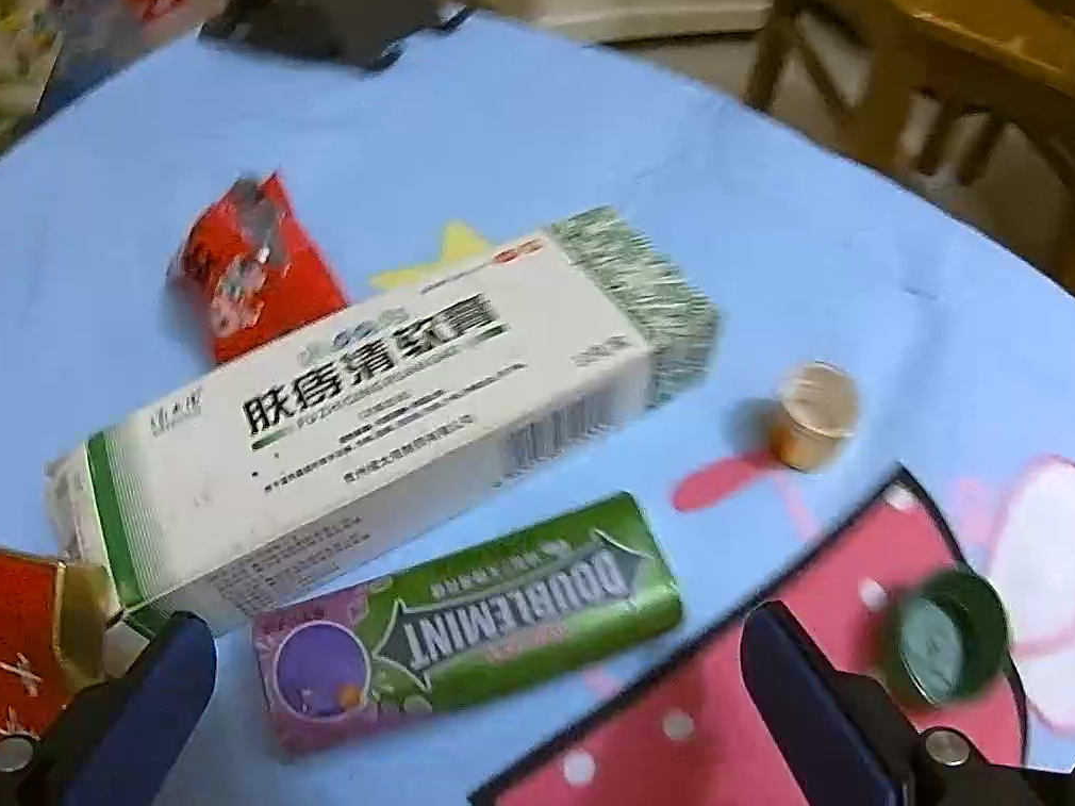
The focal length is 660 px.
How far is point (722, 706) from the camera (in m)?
0.12
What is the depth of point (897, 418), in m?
0.14
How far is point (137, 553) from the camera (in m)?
0.12
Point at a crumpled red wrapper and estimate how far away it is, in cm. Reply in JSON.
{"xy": [254, 264], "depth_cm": 16.7}
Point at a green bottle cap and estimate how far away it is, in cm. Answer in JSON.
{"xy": [952, 637], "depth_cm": 11.4}
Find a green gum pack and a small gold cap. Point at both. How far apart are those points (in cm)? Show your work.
Green gum pack: pixel (478, 626), depth: about 12.1 cm
Small gold cap: pixel (815, 413), depth: about 14.0 cm
Gap in the image plane: about 9.0 cm
Depth gap = 14.0 - 12.1 = 1.9 cm
Straight-line distance = sqrt(gap in the image plane^2 + depth gap^2) = sqrt(9.0^2 + 1.9^2) = 9.2 cm
